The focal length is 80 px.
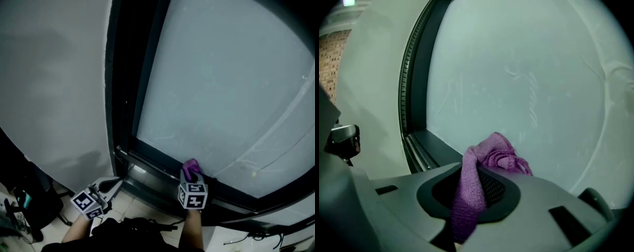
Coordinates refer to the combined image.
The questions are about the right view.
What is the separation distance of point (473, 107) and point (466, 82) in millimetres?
48

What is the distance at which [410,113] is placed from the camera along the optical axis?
0.213 metres

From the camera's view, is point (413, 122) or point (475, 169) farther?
point (413, 122)

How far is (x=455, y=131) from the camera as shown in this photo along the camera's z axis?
168 millimetres

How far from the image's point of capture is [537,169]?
0.270 feet

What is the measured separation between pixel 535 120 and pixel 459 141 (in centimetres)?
14.0

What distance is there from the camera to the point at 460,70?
0.440 feet

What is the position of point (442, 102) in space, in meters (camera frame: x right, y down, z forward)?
(-0.086, -0.057, 0.185)

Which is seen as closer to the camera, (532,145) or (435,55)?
(532,145)

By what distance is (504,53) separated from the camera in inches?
3.34

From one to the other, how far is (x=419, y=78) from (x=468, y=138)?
25.5cm

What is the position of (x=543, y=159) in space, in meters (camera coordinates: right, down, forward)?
(0.083, 0.041, 0.077)

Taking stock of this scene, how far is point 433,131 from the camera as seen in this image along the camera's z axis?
0.774 ft

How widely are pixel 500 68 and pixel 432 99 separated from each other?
0.208m

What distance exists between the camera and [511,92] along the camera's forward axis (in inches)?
3.61

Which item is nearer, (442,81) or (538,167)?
(538,167)

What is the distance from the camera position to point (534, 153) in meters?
0.084
